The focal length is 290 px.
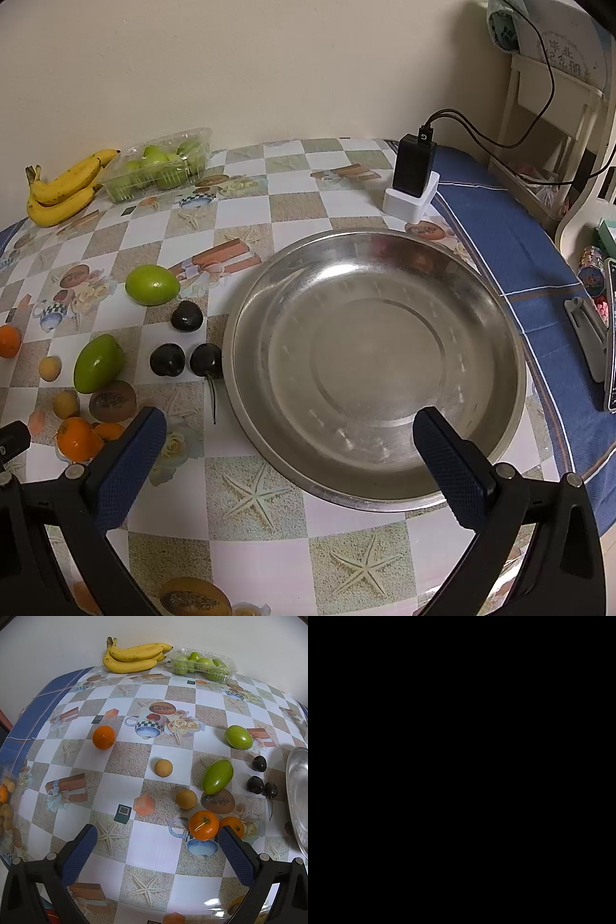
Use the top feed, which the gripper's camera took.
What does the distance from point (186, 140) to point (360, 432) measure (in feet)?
1.676

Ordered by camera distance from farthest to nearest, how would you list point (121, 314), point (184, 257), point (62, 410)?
point (184, 257) > point (121, 314) > point (62, 410)

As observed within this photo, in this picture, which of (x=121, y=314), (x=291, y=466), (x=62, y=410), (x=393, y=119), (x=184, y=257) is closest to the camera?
(x=291, y=466)

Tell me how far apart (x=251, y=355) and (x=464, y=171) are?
1.598 feet

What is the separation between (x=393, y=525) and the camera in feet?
0.479

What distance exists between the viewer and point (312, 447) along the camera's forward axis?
0.588 ft

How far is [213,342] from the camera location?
231 millimetres

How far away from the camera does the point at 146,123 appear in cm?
38.8

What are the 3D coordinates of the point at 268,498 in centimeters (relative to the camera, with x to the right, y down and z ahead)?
(-2.4, 12.5, 15.9)

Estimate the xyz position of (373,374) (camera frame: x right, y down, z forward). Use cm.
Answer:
(5.0, 5.0, 21.5)

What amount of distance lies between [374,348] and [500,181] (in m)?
0.472

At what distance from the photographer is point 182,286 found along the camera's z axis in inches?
10.53

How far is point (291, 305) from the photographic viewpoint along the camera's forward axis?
24.8 centimetres

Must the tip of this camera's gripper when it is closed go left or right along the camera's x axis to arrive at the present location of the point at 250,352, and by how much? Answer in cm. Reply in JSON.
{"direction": "left", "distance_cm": 3.4}

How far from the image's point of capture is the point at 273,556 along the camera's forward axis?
0.134m

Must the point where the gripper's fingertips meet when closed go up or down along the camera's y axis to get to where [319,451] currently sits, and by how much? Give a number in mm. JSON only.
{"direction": "down", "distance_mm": 52}

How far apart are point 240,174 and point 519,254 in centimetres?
40.7

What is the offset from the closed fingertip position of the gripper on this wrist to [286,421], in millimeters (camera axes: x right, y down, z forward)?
(-7, 33, 63)

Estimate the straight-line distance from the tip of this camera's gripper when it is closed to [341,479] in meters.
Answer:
0.070

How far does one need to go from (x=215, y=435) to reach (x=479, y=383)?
0.210m

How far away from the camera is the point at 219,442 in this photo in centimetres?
18.2

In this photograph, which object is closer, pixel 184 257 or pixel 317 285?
pixel 317 285

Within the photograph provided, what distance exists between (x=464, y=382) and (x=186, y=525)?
236 millimetres

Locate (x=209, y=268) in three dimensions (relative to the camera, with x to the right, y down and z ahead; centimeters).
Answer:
(-9.9, -4.1, 28.1)

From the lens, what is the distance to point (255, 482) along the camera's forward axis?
0.166m
